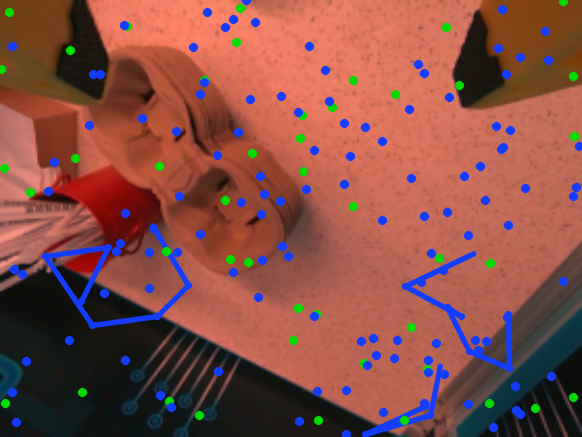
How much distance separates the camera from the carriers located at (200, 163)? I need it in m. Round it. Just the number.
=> 0.30
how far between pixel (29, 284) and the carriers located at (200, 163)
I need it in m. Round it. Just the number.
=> 0.43
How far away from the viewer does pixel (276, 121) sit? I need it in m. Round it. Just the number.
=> 0.36
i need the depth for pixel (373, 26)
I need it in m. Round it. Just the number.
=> 0.30
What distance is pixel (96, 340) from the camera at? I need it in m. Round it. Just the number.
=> 0.50
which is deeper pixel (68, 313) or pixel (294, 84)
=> pixel (68, 313)
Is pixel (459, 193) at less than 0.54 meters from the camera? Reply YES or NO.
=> YES
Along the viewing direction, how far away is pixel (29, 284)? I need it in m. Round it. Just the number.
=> 0.54
